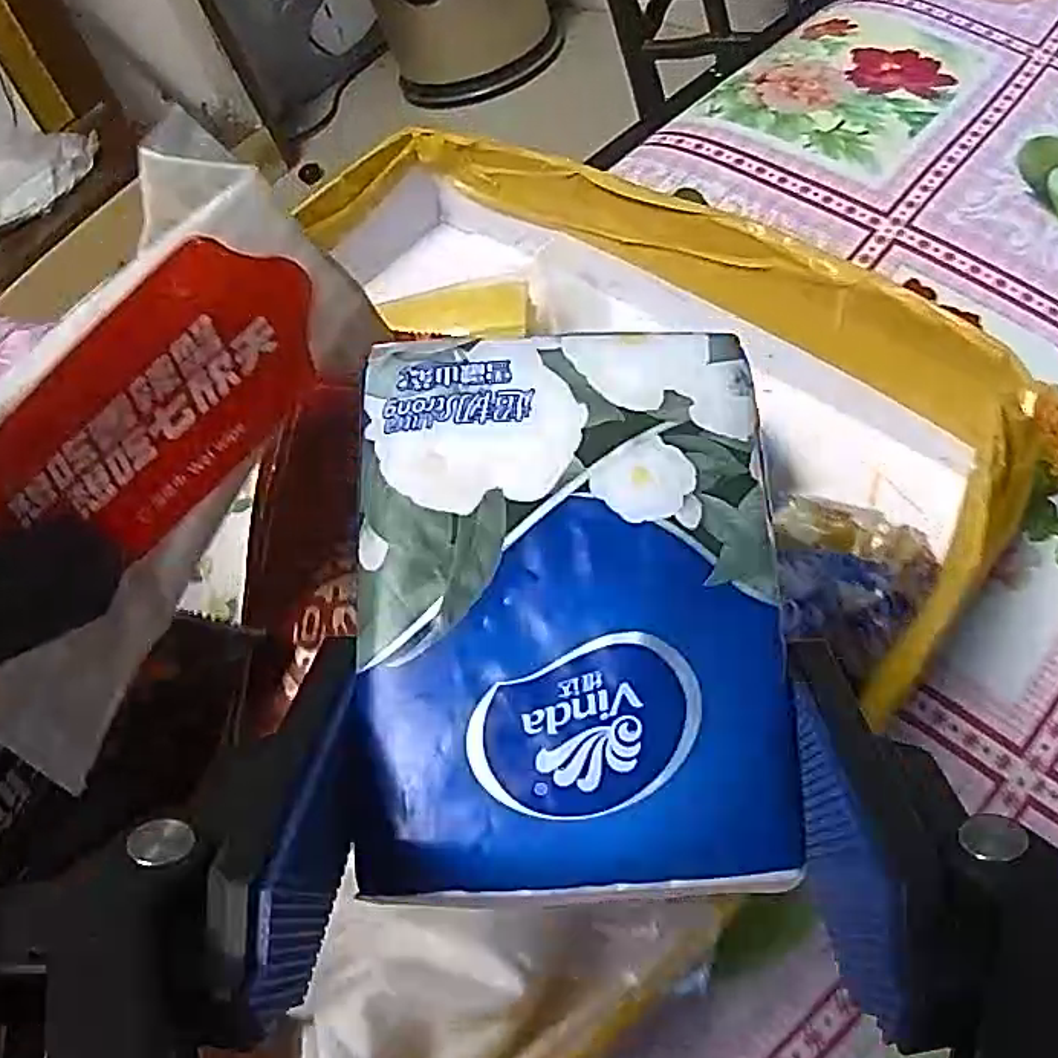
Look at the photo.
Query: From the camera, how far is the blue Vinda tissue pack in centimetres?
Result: 10.5 cm.
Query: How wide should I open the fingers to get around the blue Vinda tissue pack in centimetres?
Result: 5.0 cm.
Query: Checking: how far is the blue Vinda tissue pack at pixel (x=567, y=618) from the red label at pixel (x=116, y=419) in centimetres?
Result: 9.0 cm.
